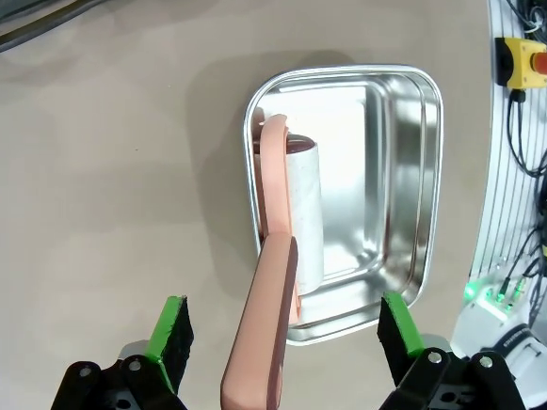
<question>What's the camera's distance to point column 31, row 335?</question>
<answer>0.232 metres</answer>
<question>Point column 117, row 211 is how far from the camera?</question>
<answer>0.219 metres</answer>
<question>Which is the far one, point column 148, row 405 or point column 265, row 278?</question>
<answer>point column 265, row 278</answer>
<question>Which of the two, point column 484, row 378 or point column 361, row 217, is further from the camera?</question>
<answer>point column 361, row 217</answer>
